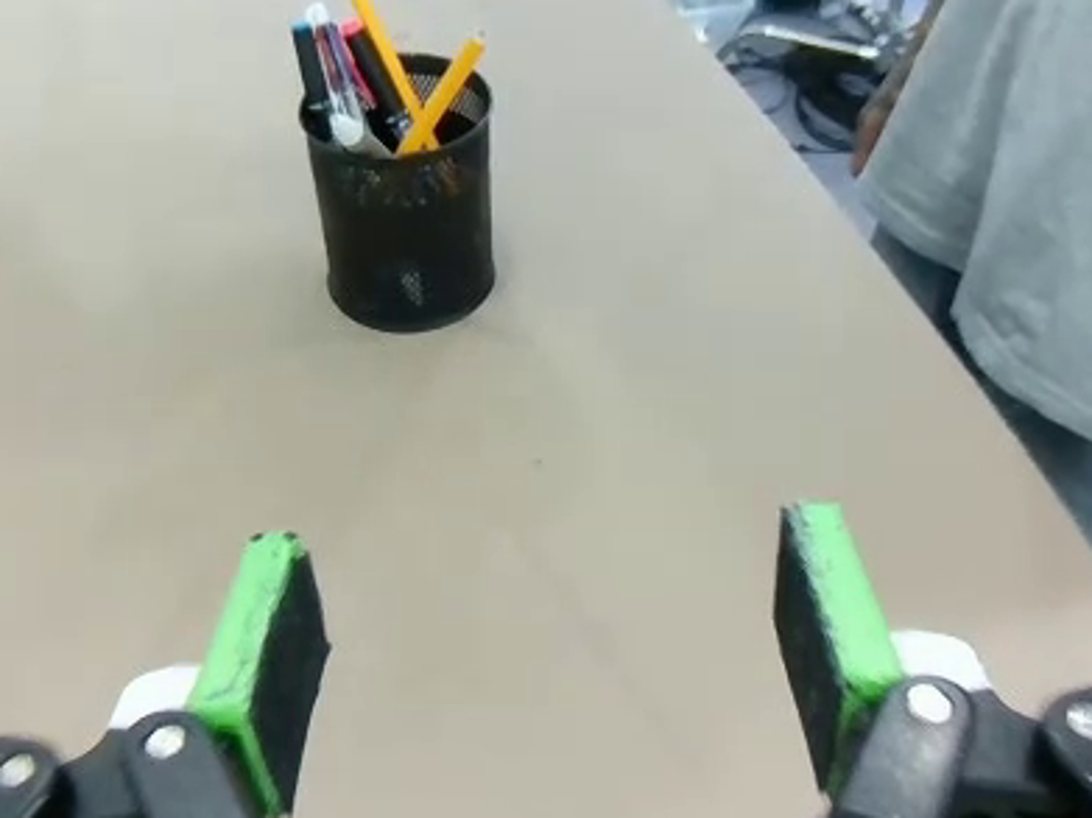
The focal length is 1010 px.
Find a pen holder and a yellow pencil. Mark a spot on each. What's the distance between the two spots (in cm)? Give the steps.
Pen holder: pixel (403, 221), depth ~ 40.7 cm
Yellow pencil: pixel (423, 138), depth ~ 39.5 cm
Difference in the image plane ~ 3.3 cm
Depth difference = 40.7 - 39.5 = 1.2 cm
Distance = sqrt(difference in the image plane**2 + depth difference**2) = sqrt(3.3**2 + 1.2**2) = 3.5 cm
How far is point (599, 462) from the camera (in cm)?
40.3
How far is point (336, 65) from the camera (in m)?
0.416
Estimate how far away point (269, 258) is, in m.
0.487
